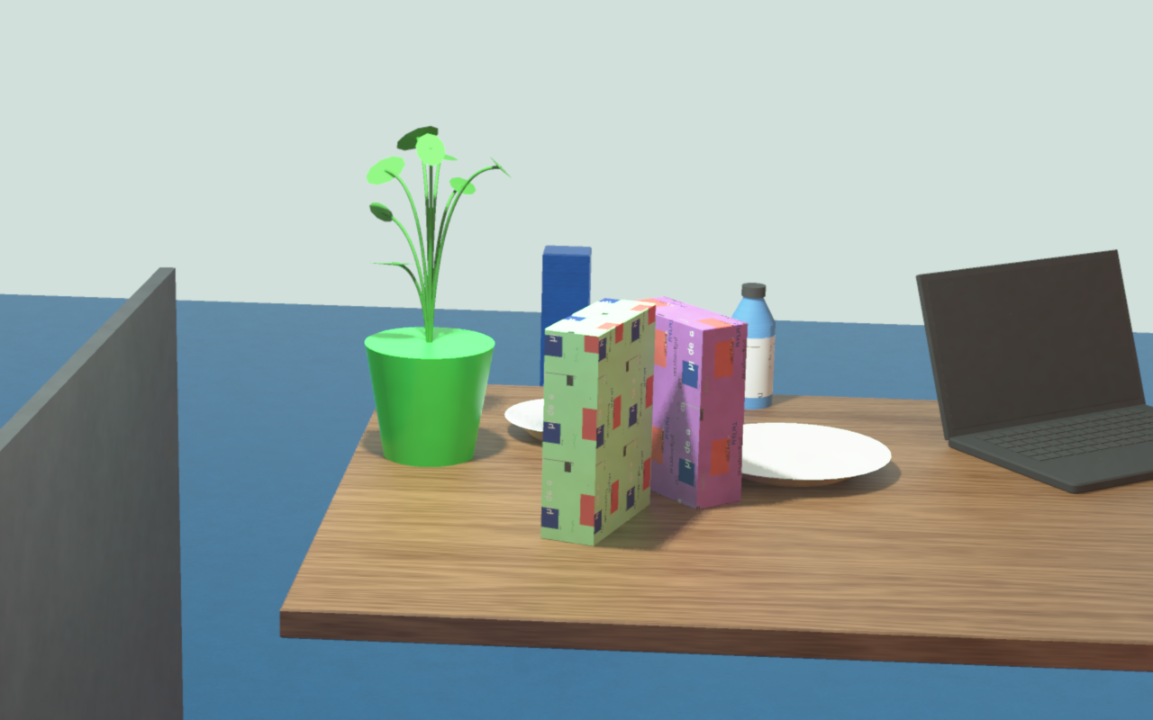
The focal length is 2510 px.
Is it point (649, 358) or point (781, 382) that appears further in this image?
point (781, 382)

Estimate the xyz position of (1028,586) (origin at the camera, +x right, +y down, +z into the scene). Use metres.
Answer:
(0.448, 0.224, 2.485)

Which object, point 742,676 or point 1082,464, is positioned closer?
point 1082,464

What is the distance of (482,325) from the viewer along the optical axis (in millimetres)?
7443

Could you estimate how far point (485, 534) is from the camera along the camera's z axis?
2.603m

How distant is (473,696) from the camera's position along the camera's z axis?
4638 mm

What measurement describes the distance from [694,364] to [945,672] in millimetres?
2296

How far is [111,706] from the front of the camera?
289.6 cm

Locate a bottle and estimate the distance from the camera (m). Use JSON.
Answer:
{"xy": [758, 345], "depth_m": 3.077}

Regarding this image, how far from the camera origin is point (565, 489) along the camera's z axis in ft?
8.431

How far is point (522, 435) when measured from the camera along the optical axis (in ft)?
9.723

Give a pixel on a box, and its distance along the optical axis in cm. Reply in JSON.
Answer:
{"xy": [697, 404], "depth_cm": 267.2}

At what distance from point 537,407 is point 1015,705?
1.939 meters

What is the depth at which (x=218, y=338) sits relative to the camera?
7210 mm

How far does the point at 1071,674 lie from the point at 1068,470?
2074 millimetres

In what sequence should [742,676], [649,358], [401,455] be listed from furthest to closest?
[742,676] → [401,455] → [649,358]

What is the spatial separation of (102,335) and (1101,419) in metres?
1.195

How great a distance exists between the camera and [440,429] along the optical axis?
2.812 meters

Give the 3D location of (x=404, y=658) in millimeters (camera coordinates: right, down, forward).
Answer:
(-329, 573, 4815)
